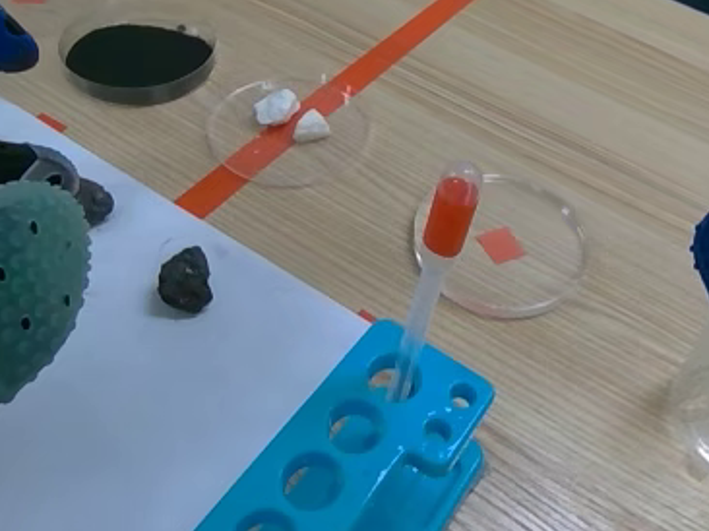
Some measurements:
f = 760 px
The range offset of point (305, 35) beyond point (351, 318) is 135 millimetres.
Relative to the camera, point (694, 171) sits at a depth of 435 millimetres.
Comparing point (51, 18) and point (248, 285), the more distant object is point (51, 18).
